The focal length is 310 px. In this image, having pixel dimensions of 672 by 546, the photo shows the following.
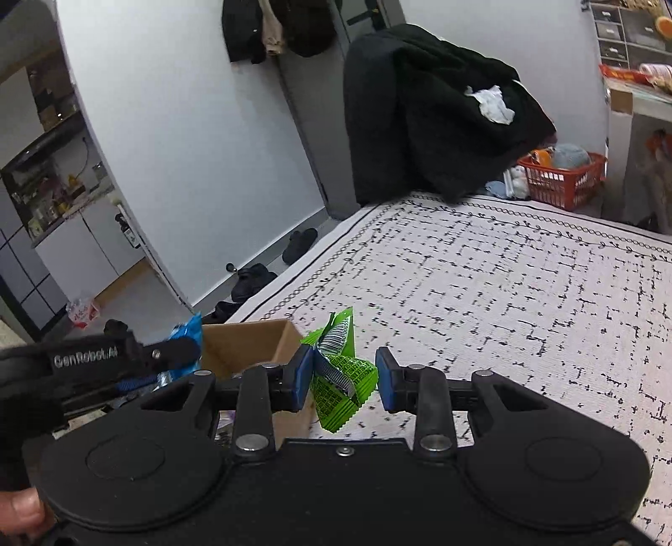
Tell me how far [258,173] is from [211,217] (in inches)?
12.50

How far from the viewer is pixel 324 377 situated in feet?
0.45

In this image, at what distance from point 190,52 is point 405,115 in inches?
45.85

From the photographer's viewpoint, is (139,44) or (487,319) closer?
(487,319)

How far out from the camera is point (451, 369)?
1.048ft

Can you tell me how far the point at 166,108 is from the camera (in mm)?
1036

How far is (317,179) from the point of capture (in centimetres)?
169.0

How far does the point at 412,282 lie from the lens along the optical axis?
1.467 ft

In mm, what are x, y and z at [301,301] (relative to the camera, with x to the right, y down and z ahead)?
(-70, 40, 500)

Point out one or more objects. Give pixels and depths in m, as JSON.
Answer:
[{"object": "crumpled green snack wrapper", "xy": [342, 378], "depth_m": 0.135}, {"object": "table", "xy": [524, 273], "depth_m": 0.379}]

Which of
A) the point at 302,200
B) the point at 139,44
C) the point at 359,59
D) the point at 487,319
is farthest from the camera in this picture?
the point at 302,200

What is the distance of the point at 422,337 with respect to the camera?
0.37 metres

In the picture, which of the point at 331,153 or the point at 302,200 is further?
the point at 302,200

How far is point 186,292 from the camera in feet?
4.40

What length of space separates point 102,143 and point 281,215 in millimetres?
982

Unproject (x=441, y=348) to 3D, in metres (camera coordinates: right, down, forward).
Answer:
(0.111, 0.083, 0.346)

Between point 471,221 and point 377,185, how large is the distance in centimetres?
21.5

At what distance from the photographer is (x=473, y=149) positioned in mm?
563
